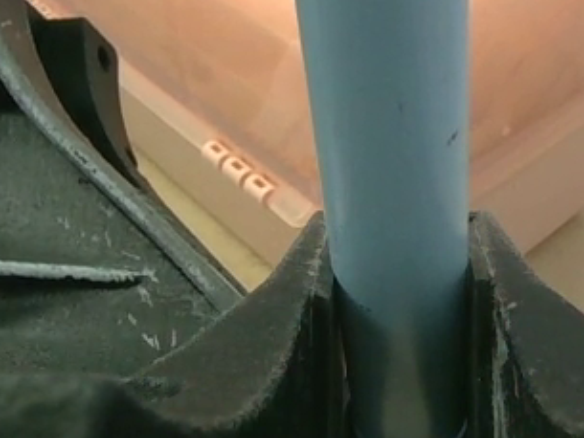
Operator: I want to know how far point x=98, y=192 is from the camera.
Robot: 17 cm
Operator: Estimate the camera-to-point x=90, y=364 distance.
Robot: 16 cm
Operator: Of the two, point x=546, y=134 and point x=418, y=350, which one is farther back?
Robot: point x=546, y=134
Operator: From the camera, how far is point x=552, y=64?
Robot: 38 cm
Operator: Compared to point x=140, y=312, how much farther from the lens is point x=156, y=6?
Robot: 32 cm
